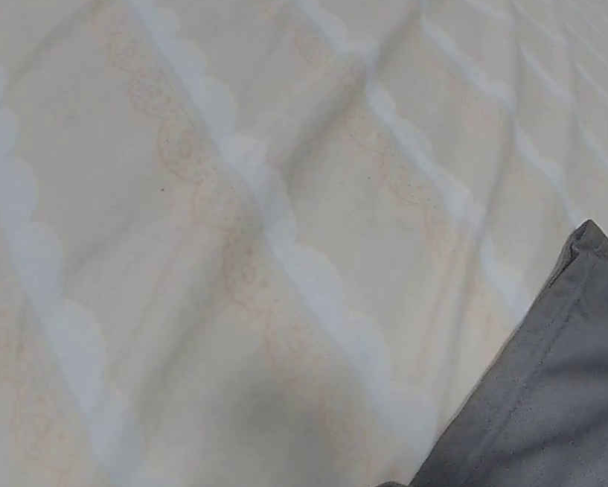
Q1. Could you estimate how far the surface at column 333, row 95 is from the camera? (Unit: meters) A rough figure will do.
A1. 0.17 meters

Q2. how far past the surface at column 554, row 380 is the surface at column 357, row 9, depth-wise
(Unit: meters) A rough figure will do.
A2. 0.08 meters

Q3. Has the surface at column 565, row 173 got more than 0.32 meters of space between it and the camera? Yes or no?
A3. No

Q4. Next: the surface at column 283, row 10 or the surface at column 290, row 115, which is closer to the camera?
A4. The surface at column 290, row 115

